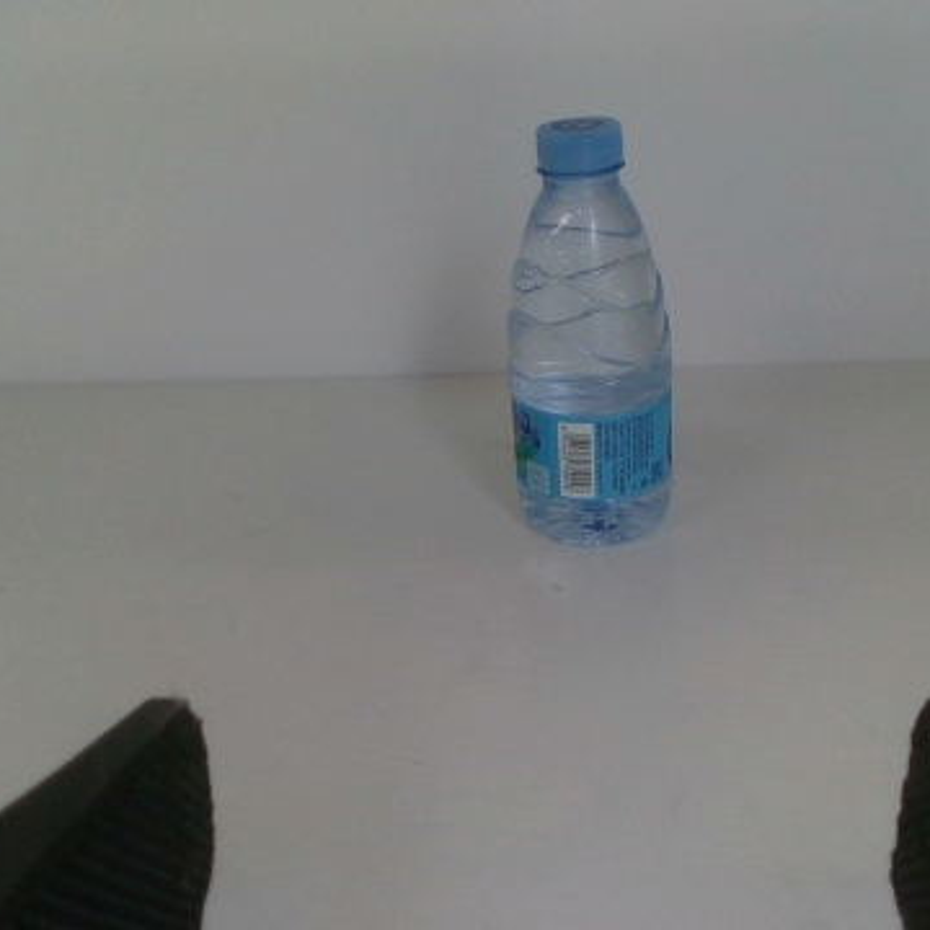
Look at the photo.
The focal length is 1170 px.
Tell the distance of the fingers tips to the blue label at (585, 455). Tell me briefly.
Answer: 35.1 cm in a straight line.
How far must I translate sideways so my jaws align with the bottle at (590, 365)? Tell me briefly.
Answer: Something like 2.9 cm right.
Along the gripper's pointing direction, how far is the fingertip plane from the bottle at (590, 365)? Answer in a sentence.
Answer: It's 33.9 cm.
